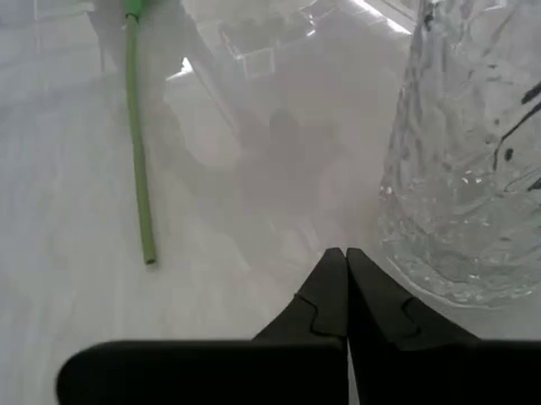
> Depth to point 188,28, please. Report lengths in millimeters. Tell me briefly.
Point 188,28 sits 253 mm from the camera.
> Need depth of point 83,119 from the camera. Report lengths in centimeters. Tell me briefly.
Along the camera's viewing axis, point 83,119 is 19.6 cm out.
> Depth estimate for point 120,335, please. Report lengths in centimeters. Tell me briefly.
From the lens, point 120,335 is about 12.2 cm away.
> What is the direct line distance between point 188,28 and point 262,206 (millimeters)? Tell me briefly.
The actual distance between point 188,28 and point 262,206 is close to 166 mm.
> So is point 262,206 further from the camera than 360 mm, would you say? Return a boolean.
false
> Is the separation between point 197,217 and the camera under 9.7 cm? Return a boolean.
false
